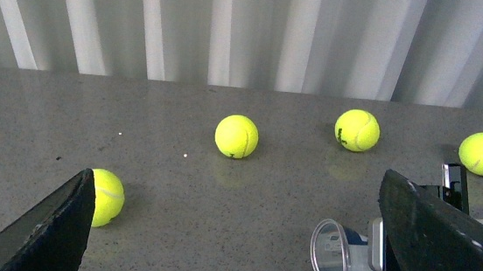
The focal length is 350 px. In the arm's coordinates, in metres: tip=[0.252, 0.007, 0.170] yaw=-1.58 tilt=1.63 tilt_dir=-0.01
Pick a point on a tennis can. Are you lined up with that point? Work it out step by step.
Tennis can: at (342, 255)
Spot straight below the gripper: below the picture
Offset right in the picture: about 0.131 m
Offset up in the picture: about 0.154 m
Picture right, in the arm's axes = (cos(yaw), sin(yaw)) = (cos(-1.58), sin(-1.58)) = (-0.009, -1.000)
Picture up, in the arm's axes = (-sin(yaw), cos(yaw)) = (1.000, -0.009)
Move = offset right * picture right + offset up * picture up = 0.131 * (-0.009, -1.000) + 0.154 * (1.000, -0.009) = (0.153, -0.132) m
Goal = tip + move = (0.252, 0.007) + (0.153, -0.132) = (0.405, -0.125) m
Length of the move = sqrt(0.153^2 + (-0.132)^2) = 0.202 m
Lined up (within 0.02 m)? 0.202 >= 0.02, so no
